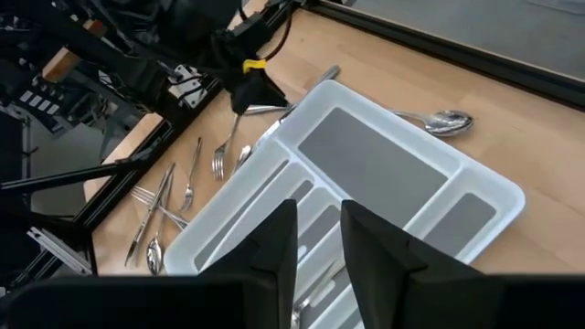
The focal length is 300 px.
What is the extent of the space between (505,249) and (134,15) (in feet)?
1.611

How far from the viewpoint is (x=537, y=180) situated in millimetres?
315

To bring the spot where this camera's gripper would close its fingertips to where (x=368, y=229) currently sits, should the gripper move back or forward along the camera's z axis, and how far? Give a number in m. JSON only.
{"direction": "back", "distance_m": 0.032}

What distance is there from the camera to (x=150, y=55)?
0.398m

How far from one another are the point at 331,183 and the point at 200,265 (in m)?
0.253

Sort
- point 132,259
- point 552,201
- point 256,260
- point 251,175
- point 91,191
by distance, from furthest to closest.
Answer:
point 91,191
point 132,259
point 251,175
point 552,201
point 256,260

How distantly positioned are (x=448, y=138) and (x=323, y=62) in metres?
0.277

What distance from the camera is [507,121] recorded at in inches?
14.02

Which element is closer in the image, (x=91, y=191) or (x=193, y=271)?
(x=193, y=271)

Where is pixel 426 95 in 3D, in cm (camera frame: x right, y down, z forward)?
(19.2, -9.9, 42.3)

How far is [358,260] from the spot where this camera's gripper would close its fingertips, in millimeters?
28

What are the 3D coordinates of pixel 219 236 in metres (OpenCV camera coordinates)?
(-0.119, 0.118, 0.488)

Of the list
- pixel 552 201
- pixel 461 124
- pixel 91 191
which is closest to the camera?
pixel 552 201

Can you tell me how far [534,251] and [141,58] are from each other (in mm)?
660

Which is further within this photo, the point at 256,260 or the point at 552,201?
the point at 552,201

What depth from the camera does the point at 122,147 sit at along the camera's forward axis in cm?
76.1

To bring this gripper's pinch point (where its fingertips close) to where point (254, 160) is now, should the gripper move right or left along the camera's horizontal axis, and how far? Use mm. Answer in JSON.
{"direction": "left", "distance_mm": 69}

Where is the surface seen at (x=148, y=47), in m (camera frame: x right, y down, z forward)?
(-0.188, -0.152, 0.385)

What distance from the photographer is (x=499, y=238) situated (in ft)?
1.013

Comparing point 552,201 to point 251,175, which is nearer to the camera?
point 552,201

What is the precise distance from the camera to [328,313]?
33.3 cm

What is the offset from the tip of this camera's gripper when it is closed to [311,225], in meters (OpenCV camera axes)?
(0.016, 0.065, 0.303)

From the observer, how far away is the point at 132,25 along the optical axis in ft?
1.201

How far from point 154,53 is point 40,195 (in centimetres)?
52.2

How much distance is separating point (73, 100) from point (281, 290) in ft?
7.870

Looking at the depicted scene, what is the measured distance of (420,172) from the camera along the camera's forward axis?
37.6cm

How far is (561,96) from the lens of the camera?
0.332 m
